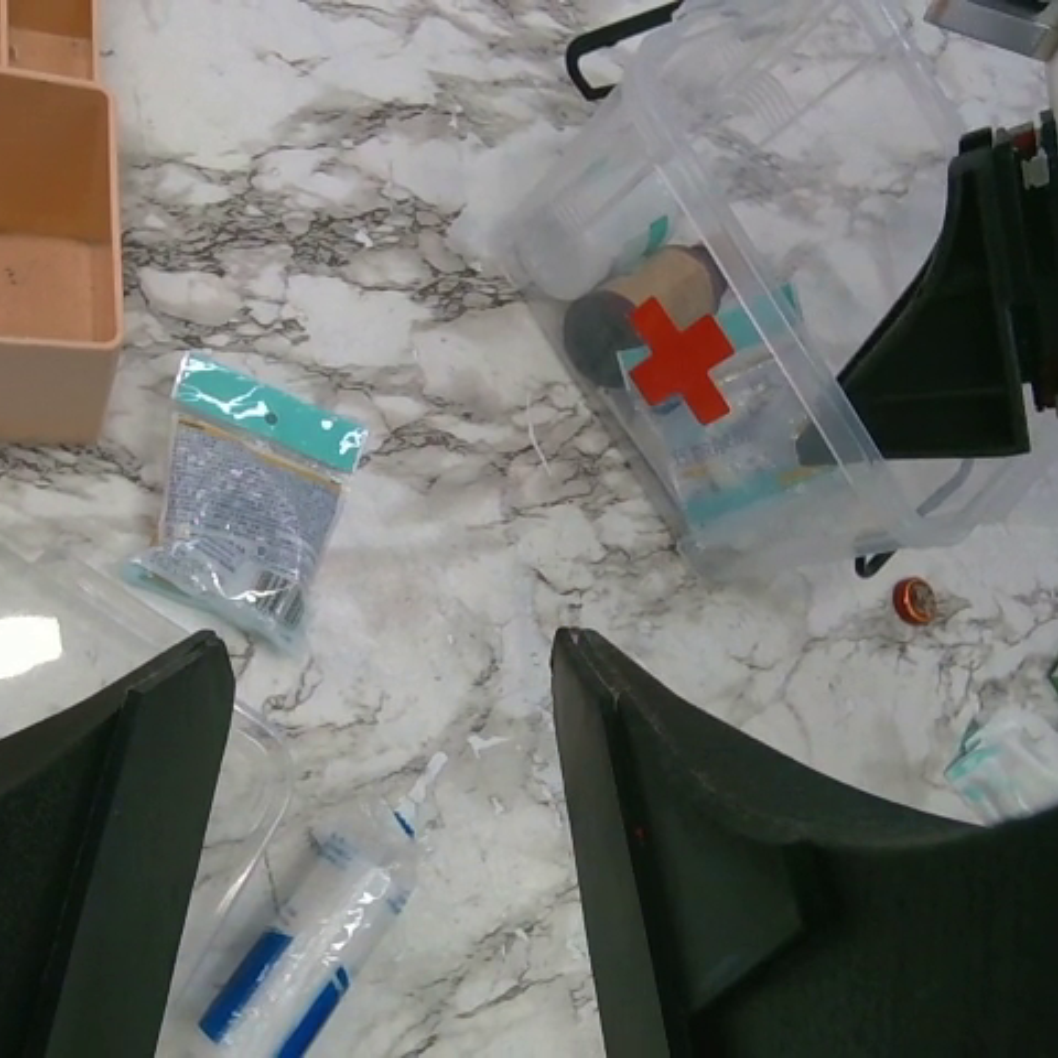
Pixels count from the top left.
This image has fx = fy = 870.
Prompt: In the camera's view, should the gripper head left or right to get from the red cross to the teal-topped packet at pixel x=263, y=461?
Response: Left

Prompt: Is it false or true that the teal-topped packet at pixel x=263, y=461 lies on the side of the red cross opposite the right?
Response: True

